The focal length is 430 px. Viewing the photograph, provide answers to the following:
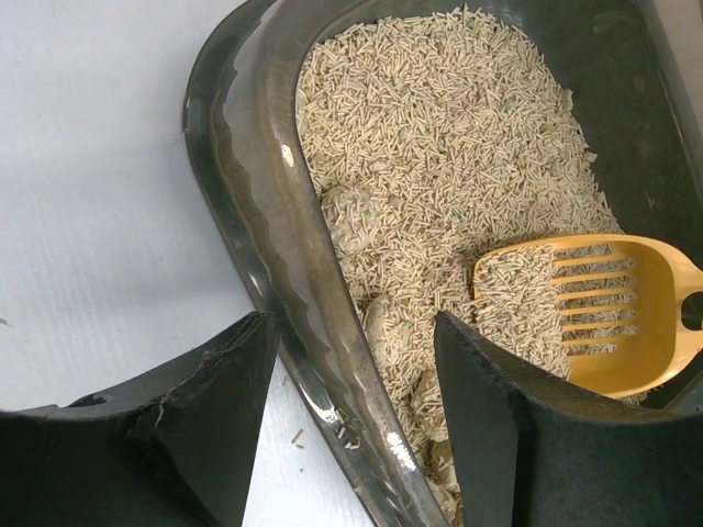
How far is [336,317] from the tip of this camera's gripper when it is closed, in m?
0.010

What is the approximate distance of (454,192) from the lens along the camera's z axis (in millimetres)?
258

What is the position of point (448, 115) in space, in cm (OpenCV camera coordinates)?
(5.7, -9.0, 25.4)

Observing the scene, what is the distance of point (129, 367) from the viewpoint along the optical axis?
227mm

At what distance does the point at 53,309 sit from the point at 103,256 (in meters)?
0.036

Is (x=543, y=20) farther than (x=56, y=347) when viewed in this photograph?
Yes

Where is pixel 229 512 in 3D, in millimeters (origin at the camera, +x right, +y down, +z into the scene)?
(-29, 57, 100)

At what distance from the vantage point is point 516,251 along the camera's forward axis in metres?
0.267

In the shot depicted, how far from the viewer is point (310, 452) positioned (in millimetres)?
259

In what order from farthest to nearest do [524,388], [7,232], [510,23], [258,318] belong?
[510,23] → [7,232] → [258,318] → [524,388]

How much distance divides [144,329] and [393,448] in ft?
0.471

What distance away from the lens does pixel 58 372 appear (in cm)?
21.7

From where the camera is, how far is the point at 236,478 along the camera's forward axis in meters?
0.105

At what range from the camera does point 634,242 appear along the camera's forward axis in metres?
0.239

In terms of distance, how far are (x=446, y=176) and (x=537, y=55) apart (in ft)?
0.349

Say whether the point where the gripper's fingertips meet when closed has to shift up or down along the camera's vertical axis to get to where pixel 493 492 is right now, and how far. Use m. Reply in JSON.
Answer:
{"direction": "down", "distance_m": 0.026}

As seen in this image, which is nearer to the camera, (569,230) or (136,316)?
(136,316)

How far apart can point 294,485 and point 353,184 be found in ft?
0.596

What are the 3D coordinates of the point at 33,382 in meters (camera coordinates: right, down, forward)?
(-0.160, 0.058, 0.214)

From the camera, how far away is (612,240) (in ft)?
0.801

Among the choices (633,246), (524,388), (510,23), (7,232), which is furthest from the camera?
(510,23)

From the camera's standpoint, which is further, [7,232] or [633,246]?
[633,246]

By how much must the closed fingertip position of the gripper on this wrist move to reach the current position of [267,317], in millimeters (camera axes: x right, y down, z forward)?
(-27, -2, -10)

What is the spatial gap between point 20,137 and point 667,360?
364 mm

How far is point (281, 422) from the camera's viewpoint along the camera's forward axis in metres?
0.252

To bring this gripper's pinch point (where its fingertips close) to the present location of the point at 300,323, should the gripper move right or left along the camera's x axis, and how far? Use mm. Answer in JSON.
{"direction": "left", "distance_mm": 20}

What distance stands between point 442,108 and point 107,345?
8.95 inches
